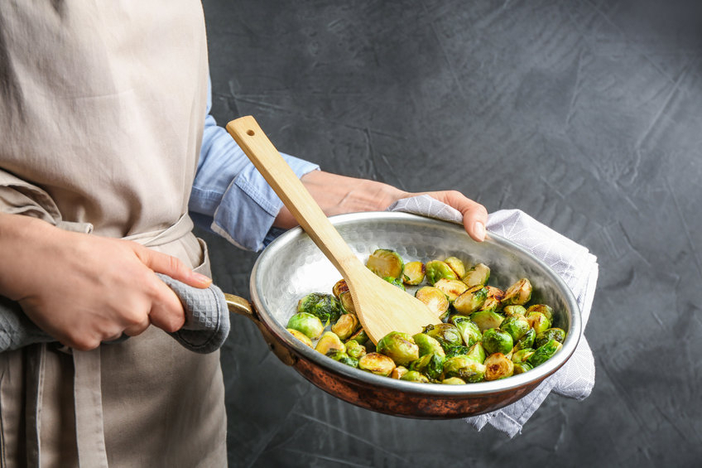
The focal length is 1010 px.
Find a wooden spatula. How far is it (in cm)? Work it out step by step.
Location: (311, 217)
Endpoints: (232, 121), (409, 333)
Apparent size = sqrt((409 - 232)^2 + (333 - 121)^2) = 276 px
Actual size ≈ 24.5 cm
Distance from the camera = focal length * actual size / apparent size = 1010 * 24.5 / 276 = 89.7 cm
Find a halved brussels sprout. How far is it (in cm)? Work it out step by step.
Location: (463, 369)
Endpoints: (444, 365), (484, 373)
Apparent size = sqrt((484 - 444)^2 + (373 - 365)^2) = 41 px
Actual size ≈ 3.4 cm
Distance from the camera = focal length * actual size / apparent size = 1010 * 3.4 / 41 = 83.8 cm
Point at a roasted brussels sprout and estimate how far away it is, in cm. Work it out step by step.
Location: (320, 306)
Endpoints: (300, 301), (341, 312)
Apparent size = sqrt((341 - 300)^2 + (312 - 301)^2) = 42 px
Actual size ≈ 3.8 cm
Distance from the camera = focal length * actual size / apparent size = 1010 * 3.8 / 42 = 91.4 cm
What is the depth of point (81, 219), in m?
0.83
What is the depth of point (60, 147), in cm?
80.2
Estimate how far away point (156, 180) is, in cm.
86.2
